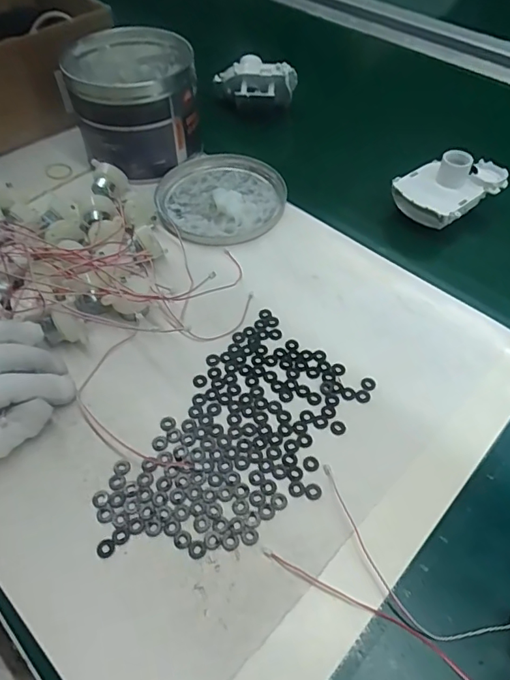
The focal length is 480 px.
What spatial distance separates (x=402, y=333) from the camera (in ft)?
1.288

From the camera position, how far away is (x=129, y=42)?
0.508m

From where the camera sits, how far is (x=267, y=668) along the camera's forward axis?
0.254m

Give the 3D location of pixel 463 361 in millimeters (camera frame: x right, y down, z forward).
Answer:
(163, 17, 375)

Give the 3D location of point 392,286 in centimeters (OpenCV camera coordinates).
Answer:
(12.0, -4.7, 42.1)

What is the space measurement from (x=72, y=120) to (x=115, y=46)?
3.77 inches

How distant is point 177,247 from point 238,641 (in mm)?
313

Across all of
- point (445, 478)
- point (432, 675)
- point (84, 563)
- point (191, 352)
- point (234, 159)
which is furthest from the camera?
point (234, 159)

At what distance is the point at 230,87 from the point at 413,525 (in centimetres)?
51.4

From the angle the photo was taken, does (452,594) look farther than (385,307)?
No

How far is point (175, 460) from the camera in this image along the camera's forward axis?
12.71 inches

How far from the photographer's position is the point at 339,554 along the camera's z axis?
0.946 ft

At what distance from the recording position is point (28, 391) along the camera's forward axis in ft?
1.070

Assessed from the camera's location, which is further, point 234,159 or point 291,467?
point 234,159

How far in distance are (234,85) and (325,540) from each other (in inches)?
20.07

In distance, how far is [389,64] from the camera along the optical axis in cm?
113.2

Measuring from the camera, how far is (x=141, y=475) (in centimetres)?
31.6

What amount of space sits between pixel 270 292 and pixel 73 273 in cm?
16.1

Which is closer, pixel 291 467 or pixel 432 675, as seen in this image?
pixel 432 675

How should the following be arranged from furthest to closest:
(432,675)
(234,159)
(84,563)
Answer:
(234,159), (84,563), (432,675)

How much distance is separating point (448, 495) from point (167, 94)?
40.9cm

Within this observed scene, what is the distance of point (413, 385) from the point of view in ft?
1.191

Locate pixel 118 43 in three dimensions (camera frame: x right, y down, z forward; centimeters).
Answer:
(-14.4, -31.2, 50.5)
